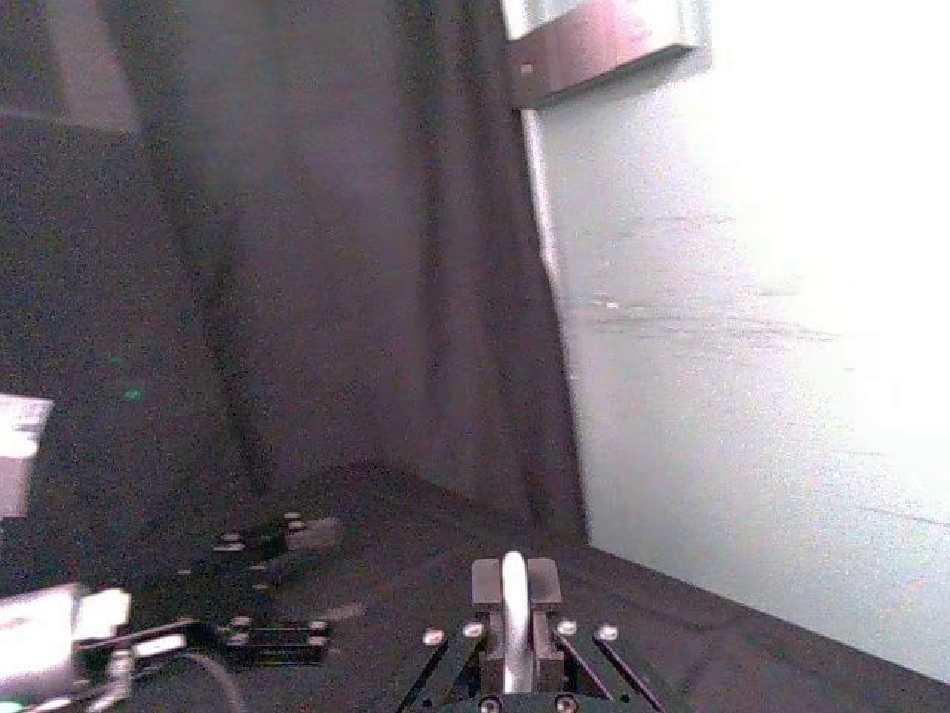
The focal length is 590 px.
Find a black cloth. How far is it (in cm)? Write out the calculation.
Pixel: (342, 167)
Endpoints: (199, 295), (536, 234)
Size in pixels = √((536 − 199)² + (295 − 234)²) = 342 px
Physical size ≈ 47.5 cm
Distance = focal length × physical size / size in pixels = 590 × 47.5 / 342 = 81.9 cm
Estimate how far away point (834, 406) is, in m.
0.645
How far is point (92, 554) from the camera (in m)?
0.704
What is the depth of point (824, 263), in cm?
61.8
